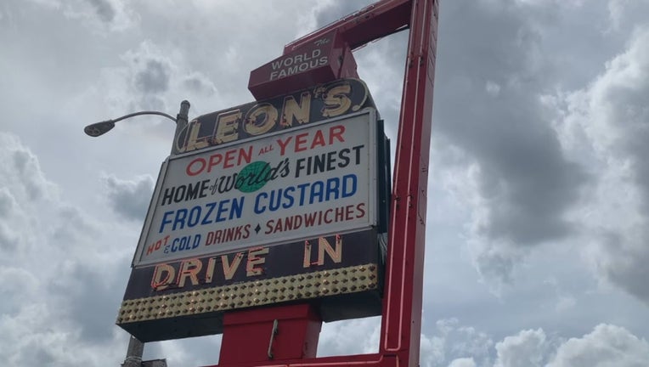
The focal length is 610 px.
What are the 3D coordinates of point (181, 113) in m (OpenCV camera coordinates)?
(-3.26, -1.60, 13.94)

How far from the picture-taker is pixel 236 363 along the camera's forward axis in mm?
9938

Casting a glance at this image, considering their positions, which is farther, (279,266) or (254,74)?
(254,74)

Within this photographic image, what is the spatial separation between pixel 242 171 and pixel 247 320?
391 centimetres

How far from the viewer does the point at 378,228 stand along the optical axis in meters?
10.6

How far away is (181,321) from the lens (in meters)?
11.1

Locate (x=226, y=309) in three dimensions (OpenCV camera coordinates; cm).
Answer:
(-171, 219, 1063)

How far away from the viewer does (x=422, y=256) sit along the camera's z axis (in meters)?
10.4

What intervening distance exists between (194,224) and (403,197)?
4544 mm

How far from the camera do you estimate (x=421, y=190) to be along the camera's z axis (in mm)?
11180

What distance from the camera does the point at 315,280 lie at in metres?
10.2

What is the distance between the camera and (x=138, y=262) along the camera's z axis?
40.9ft

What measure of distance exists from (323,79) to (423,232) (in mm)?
5279

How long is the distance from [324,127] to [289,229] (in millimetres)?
2764

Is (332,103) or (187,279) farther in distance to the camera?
(332,103)

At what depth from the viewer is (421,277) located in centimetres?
1017

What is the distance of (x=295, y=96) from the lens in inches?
575

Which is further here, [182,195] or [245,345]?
[182,195]

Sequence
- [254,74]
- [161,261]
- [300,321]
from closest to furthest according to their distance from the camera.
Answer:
[300,321]
[161,261]
[254,74]

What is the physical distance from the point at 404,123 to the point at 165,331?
6068 mm

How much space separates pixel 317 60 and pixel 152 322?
7129mm

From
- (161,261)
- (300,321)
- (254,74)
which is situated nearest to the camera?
(300,321)

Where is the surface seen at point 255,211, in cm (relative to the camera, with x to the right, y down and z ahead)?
(-138, 55, 1220)
